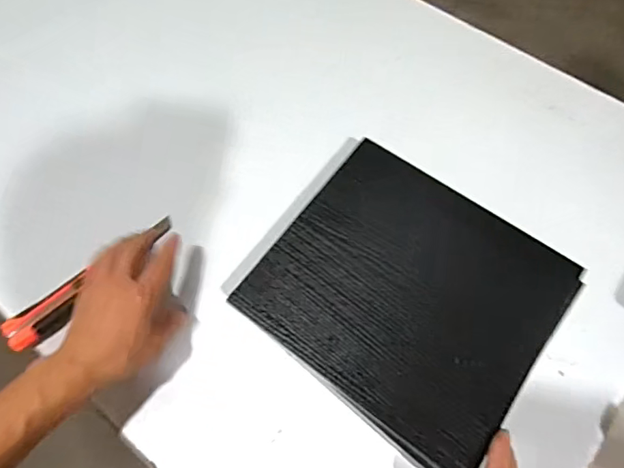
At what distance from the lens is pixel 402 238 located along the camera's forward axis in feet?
1.77

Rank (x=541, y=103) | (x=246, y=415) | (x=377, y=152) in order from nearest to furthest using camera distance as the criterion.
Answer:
(x=246, y=415)
(x=377, y=152)
(x=541, y=103)

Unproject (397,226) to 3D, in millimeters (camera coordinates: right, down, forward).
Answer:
(91, -9, 545)

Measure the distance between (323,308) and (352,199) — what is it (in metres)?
0.13

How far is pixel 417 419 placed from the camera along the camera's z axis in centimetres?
47.6

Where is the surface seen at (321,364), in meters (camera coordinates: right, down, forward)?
(0.009, 0.124, 0.493)

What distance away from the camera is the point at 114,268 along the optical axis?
0.50 meters

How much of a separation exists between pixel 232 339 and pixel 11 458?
23.2 cm

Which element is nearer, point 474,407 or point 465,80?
point 474,407

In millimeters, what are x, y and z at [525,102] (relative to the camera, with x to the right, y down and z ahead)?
(292, -181, 697)

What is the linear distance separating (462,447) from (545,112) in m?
0.45

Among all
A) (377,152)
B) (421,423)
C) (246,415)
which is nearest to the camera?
(421,423)

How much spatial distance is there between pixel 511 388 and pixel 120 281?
381 millimetres

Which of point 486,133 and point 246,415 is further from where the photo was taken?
point 486,133

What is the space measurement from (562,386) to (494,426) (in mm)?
110

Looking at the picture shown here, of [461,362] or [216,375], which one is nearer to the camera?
[461,362]

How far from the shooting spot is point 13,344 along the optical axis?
1.733 feet

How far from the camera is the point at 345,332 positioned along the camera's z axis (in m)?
0.50

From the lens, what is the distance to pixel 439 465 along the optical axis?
461 millimetres

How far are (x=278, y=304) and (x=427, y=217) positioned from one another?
7.19 inches

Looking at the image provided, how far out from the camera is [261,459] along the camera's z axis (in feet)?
1.68

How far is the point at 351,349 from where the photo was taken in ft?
1.64

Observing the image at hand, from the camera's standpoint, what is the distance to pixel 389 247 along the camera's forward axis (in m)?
0.54
